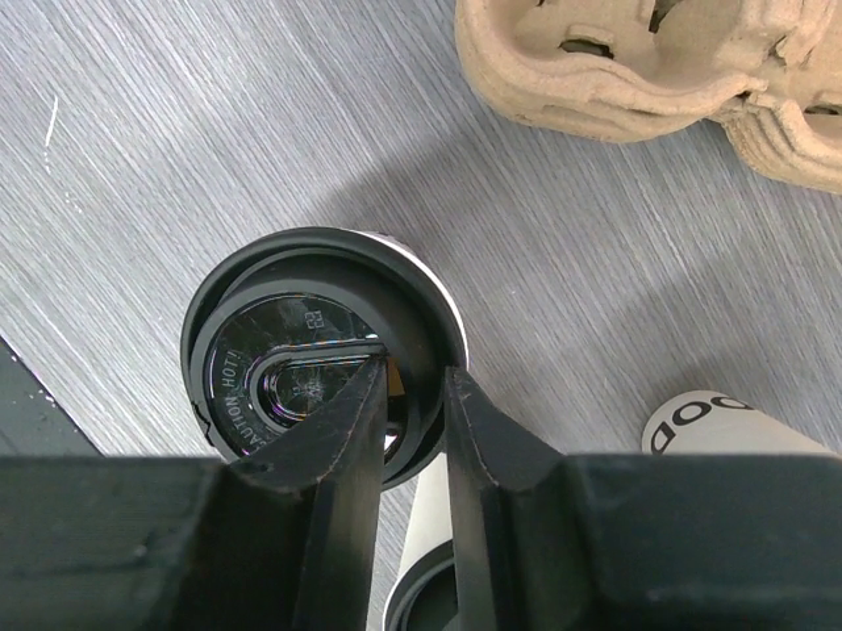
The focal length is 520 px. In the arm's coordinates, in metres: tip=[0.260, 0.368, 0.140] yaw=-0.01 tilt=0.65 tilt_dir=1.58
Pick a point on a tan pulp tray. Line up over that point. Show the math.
Tan pulp tray: at (615, 71)
Spot straight below the gripper: (413, 377)
Offset right in the picture ≈ 0.065 m
Offset up in the picture ≈ 0.092 m
Picture right, in the arm's axes = (cos(yaw), sin(yaw)) = (cos(-0.01), sin(-0.01)) = (1.000, -0.010)
Picture up, in the arm's axes = (-sin(yaw), cos(yaw)) = (0.010, 1.000)
Move = offset right · picture right + offset up · picture up = 0.065 · (1.000, -0.010) + 0.092 · (0.010, 1.000) = (0.066, 0.091) m
New position = tip + move = (0.260, 0.368) + (0.066, 0.091) = (0.326, 0.459) m
Length of the move = √(0.066² + 0.091²) = 0.112 m
Lined up already (within 0.02 m)? 0.112 ≥ 0.02, so no
